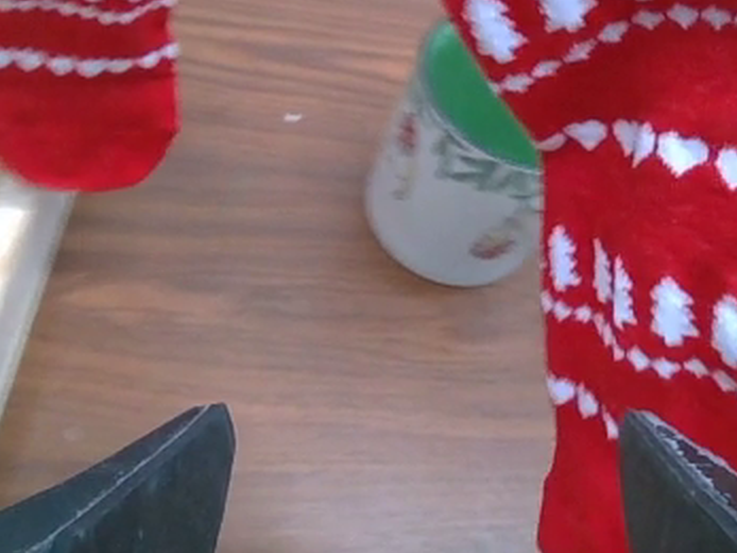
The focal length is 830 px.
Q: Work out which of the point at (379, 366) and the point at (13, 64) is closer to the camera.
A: point at (13, 64)
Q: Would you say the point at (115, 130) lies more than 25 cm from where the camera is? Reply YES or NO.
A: YES
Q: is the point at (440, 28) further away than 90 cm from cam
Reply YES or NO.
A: NO
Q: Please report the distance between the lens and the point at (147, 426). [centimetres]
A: 38.5
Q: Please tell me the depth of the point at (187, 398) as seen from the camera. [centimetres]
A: 39.5
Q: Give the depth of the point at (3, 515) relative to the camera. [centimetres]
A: 9.8
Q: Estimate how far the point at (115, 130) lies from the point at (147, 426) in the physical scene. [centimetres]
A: 13.3
